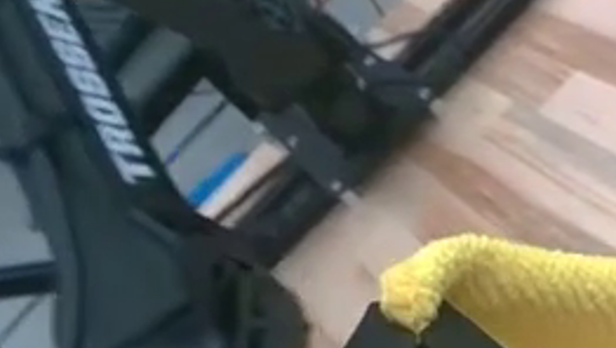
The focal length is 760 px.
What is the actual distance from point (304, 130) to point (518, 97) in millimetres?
197

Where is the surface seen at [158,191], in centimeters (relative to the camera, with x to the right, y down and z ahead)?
(-5.2, 0.6, 26.8)

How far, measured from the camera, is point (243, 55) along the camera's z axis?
564 mm

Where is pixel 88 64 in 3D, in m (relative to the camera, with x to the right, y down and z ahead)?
(-0.083, -0.041, 0.292)

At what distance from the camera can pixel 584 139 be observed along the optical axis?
52.3 centimetres

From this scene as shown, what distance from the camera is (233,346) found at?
236 mm

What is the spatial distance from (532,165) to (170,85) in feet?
1.881

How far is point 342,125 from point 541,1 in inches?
7.95

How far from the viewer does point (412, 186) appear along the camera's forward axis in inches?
24.08

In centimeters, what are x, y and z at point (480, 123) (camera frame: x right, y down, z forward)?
(13.8, -4.0, 60.6)

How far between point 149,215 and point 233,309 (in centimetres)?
4.4

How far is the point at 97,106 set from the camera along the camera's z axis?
0.927 ft

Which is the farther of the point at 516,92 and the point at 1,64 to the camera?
the point at 516,92

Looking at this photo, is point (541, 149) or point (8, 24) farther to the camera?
point (541, 149)

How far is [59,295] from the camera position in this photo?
0.865ft

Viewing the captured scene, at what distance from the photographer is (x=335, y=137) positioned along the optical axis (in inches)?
25.97

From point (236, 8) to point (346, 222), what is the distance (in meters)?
0.209

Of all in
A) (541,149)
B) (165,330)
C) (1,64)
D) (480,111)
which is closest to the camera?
(165,330)

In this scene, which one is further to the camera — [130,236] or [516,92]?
[516,92]

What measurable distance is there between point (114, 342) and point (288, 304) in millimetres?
58

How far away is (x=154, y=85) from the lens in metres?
0.985

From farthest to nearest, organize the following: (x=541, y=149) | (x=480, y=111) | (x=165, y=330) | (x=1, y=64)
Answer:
(x=480, y=111)
(x=541, y=149)
(x=1, y=64)
(x=165, y=330)

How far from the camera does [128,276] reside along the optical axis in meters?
0.254
